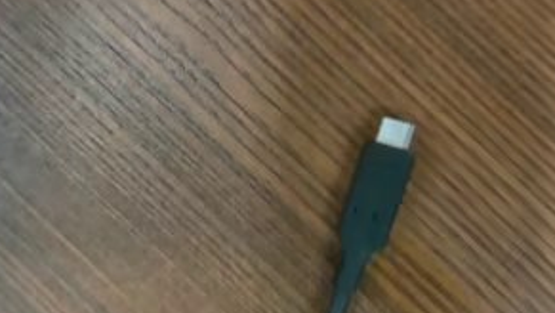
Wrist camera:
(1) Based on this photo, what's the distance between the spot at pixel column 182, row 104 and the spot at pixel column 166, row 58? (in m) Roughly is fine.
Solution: approx. 0.01 m
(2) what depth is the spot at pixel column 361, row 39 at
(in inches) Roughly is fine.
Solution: approx. 6 in
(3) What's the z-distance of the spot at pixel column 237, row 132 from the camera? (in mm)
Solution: approx. 151 mm
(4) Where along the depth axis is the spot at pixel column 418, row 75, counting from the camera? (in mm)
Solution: approx. 146 mm
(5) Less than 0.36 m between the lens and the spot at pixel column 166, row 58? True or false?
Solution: true
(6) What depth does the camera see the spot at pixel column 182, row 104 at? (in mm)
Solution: approx. 152 mm
